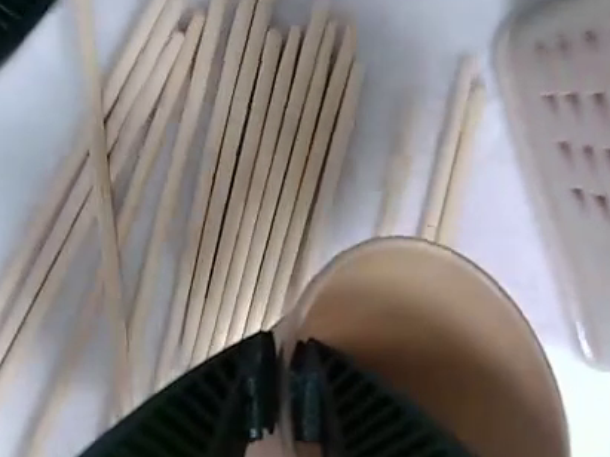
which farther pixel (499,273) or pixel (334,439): Pixel (499,273)
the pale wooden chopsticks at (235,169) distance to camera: 9.5 in
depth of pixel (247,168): 9.5 in
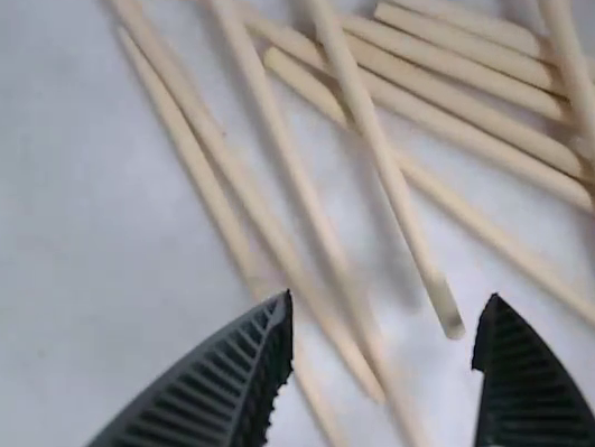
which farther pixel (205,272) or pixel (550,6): Pixel (205,272)
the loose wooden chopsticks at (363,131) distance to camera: 4.7 in
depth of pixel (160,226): 5.2 in
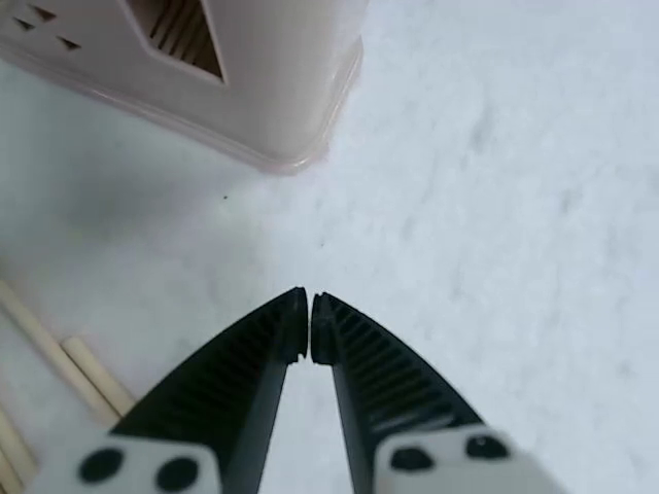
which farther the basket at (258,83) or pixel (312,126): Pixel (312,126)
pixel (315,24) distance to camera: 4.1 in
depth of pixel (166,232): 7.1 in
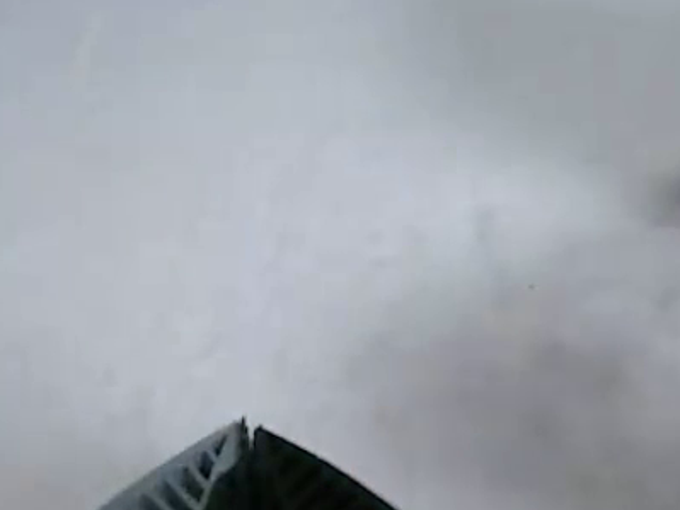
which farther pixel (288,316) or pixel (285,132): Pixel (285,132)
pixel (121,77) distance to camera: 10.3 in
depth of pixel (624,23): 9.9 in
